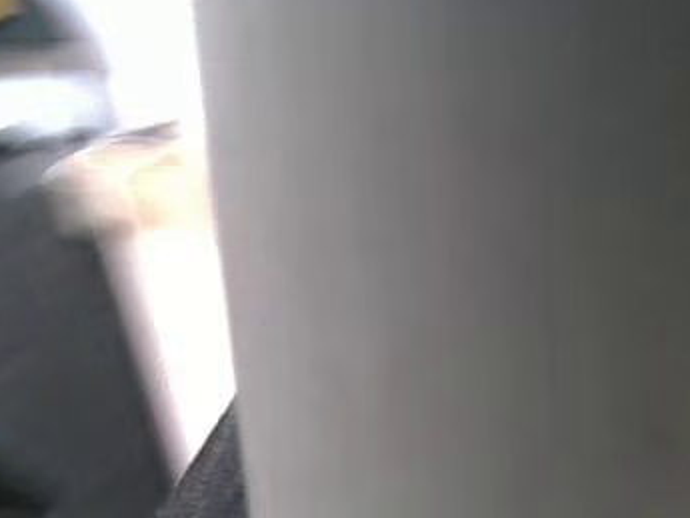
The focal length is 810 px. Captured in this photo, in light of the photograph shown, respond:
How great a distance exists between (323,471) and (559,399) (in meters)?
0.018

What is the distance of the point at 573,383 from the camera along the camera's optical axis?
0.150 feet

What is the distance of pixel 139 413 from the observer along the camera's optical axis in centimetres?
37.9

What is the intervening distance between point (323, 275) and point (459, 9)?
0.018m

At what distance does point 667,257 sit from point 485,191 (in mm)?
10

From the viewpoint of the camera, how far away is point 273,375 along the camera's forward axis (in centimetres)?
5.6

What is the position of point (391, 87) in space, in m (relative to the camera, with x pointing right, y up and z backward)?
(0.002, 0.009, -0.043)

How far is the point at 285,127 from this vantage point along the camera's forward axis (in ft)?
0.158

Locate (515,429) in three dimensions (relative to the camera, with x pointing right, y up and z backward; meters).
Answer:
(0.010, -0.010, -0.048)

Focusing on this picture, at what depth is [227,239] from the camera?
5.6 centimetres

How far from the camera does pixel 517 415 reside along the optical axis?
0.047 meters

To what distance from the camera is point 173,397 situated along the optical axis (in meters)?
0.336

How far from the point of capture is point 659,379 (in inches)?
1.76

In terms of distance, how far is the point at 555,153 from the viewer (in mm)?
41

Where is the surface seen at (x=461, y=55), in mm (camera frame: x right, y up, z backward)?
(6, 10, -41)
